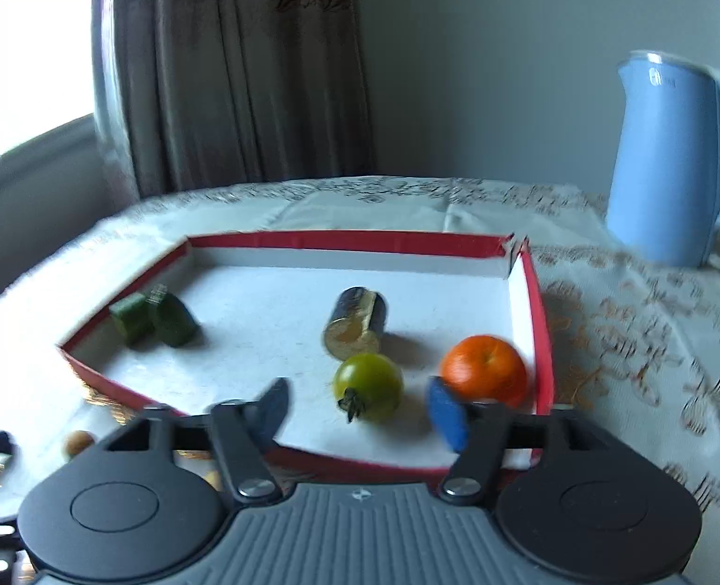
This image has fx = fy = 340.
### For this photo, is the spot at (455, 220) or the spot at (140, 486) closer to the camera?
the spot at (140, 486)

### Has the spot at (96, 110) got more than 200 cm of space between it and the camera? Write 1 for yes and 0 for no.
0

### I'd like to know the distance between the spot at (278, 226) and the spot at (173, 349). Report lengths in centimetres. Round it.
about 22 cm

### distance camera the spot at (594, 320)
Report lengths in centimetres. Round it.
about 21 cm

### Report the point-to-point distance between the spot at (364, 444) and the spot at (96, 110). Report lengths in centimetres. Round it.
about 100 cm

### Which is the more faraway one, the spot at (364, 444) or the spot at (173, 349)?
the spot at (173, 349)

